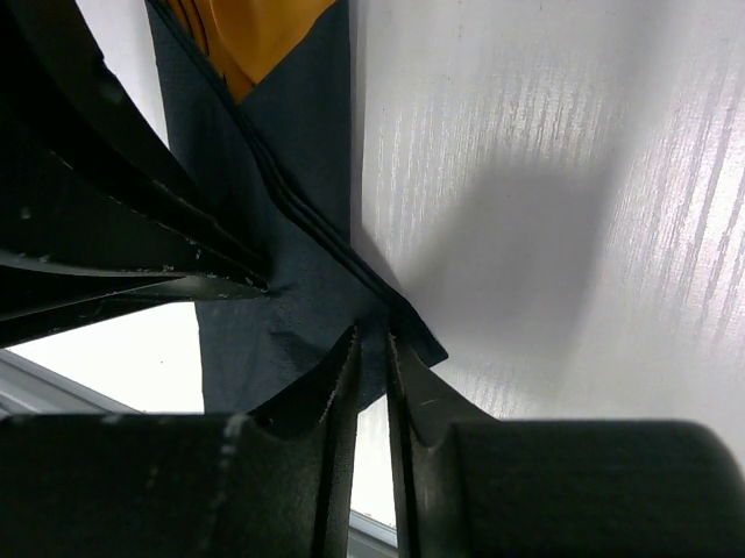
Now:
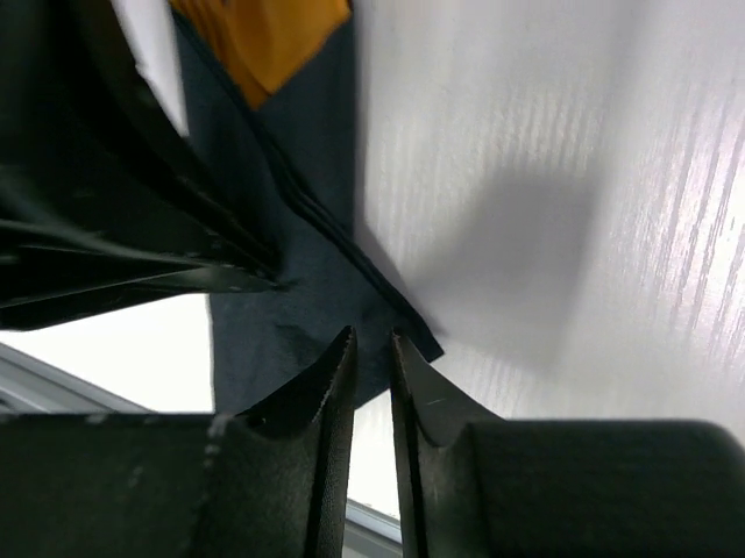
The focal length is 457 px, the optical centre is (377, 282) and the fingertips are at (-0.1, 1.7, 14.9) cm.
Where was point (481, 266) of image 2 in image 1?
[485, 271]
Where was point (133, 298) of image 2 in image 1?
[113, 309]
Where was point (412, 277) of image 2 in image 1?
[410, 281]
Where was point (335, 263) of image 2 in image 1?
[329, 269]
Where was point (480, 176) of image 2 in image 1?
[485, 175]
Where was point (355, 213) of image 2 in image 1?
[351, 215]
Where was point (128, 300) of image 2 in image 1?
[108, 312]
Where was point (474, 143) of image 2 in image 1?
[479, 139]
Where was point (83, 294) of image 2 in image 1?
[58, 309]
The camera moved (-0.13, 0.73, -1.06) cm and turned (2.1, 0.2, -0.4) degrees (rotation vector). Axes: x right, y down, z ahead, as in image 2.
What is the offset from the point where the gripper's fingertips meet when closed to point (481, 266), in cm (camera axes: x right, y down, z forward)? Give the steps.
In image 1: (485, 271)
Lens distortion: small
With the camera's turn undone = (485, 271) rotated by (-2.1, -0.2, 0.4) degrees = (483, 289)
Disparity in y = 289 - 266 = 23 px
Pixels from centre = 289 - 282 = 7 px
Depth = (focal length * move down - pixels from centre * move ahead) / disparity = (457 * 0.73 - 7 * (-1.06)) / 23 = (333.61 - (-7.42)) / 23 = 341.03 / 23 = 14.8 cm
Right of the camera = (x - centre x) * depth / focal length = (481 - 377) * 14.8 / 457 = 3.4 cm
Down from the camera = (y - centre y) * depth / focal length = (266 - 282) * 14.8 / 457 = -0.5 cm
Offset = (right, down, depth) - fingertips = (3.4, -0.5, 14.8) - (-0.1, 1.7, 14.9) = (3.5, -2.2, -0.1) cm
If I closed now, would that point be between the fingertips? no
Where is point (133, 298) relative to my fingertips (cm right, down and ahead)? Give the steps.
In image 1: (113, 309)
Lens distortion: small
With the camera's turn undone = (113, 309) rotated by (-2.1, -0.2, 0.4) degrees = (110, 324)
Disparity in y = 324 - 298 = 26 px
Pixels from centre = 324 - 282 = 42 px
Depth = (focal length * move down - pixels from centre * move ahead) / disparity = (457 * 0.73 - 42 * (-1.06)) / 26 = (333.61 - (-44.52)) / 26 = 378.13 / 26 = 14.5 cm
Right of the camera = (x - centre x) * depth / focal length = (133 - 377) * 14.5 / 457 = -7.7 cm
Down from the camera = (y - centre y) * depth / focal length = (298 - 282) * 14.5 / 457 = 0.5 cm
Offset = (right, down, depth) - fingertips = (-7.7, 0.5, 14.5) - (-0.1, 1.7, 14.9) = (-7.6, -1.2, -0.4) cm
If I closed now, would that point be between the fingertips? no
